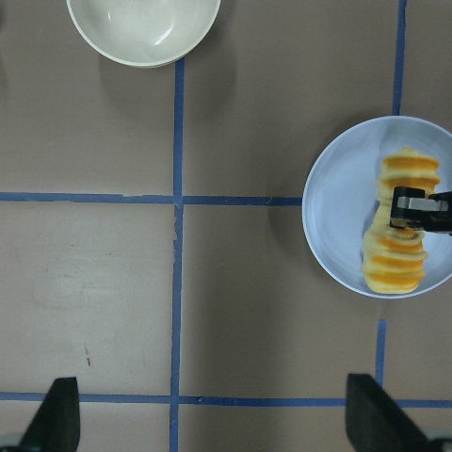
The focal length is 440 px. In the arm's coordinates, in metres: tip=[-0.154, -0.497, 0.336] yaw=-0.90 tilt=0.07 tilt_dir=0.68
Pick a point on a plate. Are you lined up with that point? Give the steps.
Plate: at (339, 227)
Spot straight below the gripper: (189, 264)
Error right in the image ≈ 0.173 m
Error up in the image ≈ 0.039 m
Image right, in the arm's axes = (cos(yaw), sin(yaw)) = (cos(-0.90), sin(-0.90)) = (0.622, -0.783)
Image up, in the arm's axes = (-sin(yaw), cos(yaw)) = (0.783, 0.622)
Move = error right · image right + error up · image up = 0.173 · (0.622, -0.783) + 0.039 · (0.783, 0.622) = (0.138, -0.111) m
Target = tip + move = (-0.154, -0.497) + (0.138, -0.111) = (-0.016, -0.608) m
Length of the move = √(0.138² + (-0.111)²) = 0.177 m
Lined up (within 0.02 m)? 0.177 ≥ 0.02, so no
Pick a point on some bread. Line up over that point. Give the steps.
Bread: at (399, 265)
Spot straight below the gripper: (189, 264)
Error right in the image ≈ 0.222 m
Error up in the image ≈ 0.000 m
Image right, in the arm's axes = (cos(yaw), sin(yaw)) = (cos(-0.90), sin(-0.90)) = (0.622, -0.783)
Image up, in the arm's axes = (-sin(yaw), cos(yaw)) = (0.783, 0.622)
Move = error right · image right + error up · image up = 0.222 · (0.622, -0.783) + 0.000 · (0.783, 0.622) = (0.138, -0.174) m
Target = tip + move = (-0.154, -0.497) + (0.138, -0.174) = (-0.016, -0.671) m
Length of the move = √(0.138² + (-0.174)²) = 0.222 m
Lined up already (within 0.02 m)? 0.222 ≥ 0.02, so no
